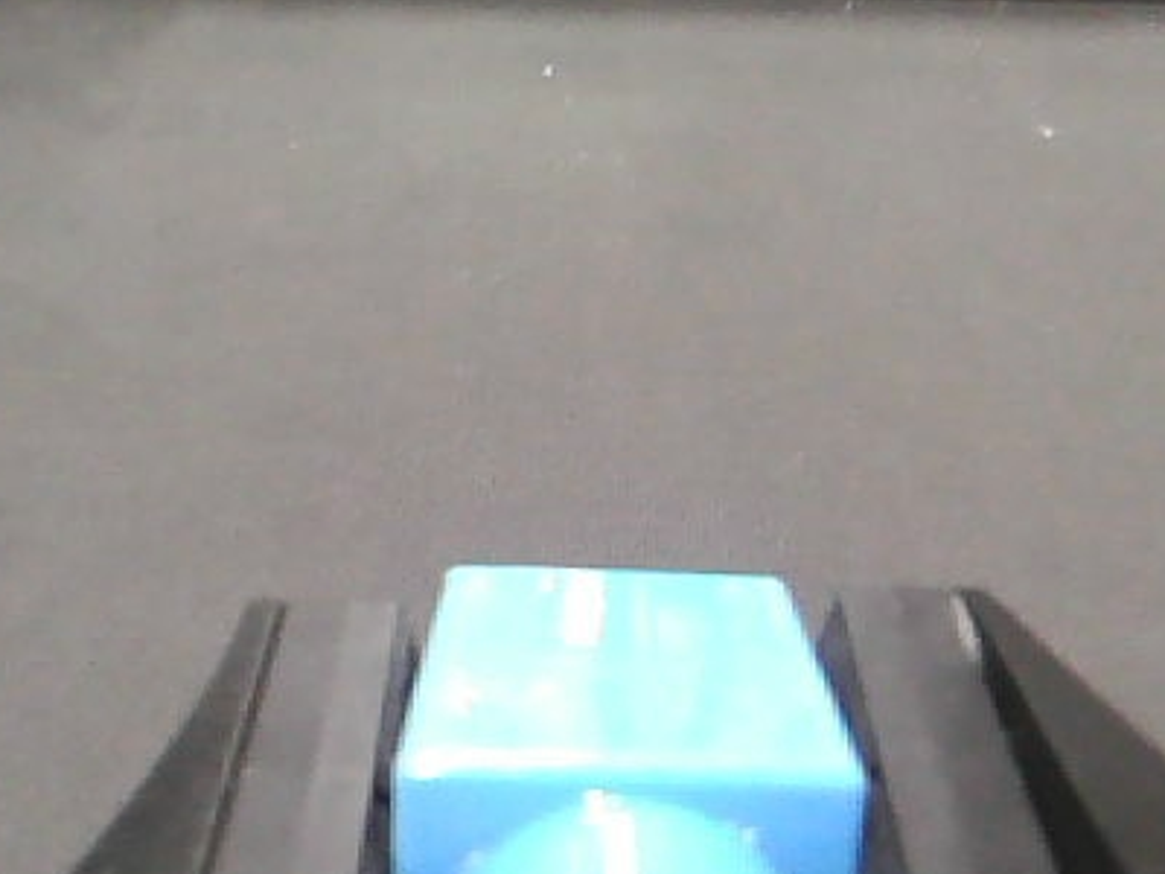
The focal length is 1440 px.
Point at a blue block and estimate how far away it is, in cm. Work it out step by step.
Location: (642, 700)
Edges: (394, 790), (863, 793)
Apparent span = √((863 - 394)² + (793 - 790)²) = 469 px
True span ≈ 2.9 cm
Distance from the camera = focal length × true span / apparent span = 1440 × 2.9 / 469 = 8.9 cm
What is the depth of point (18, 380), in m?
0.675
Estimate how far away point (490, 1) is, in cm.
98.2
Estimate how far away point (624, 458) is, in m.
0.622
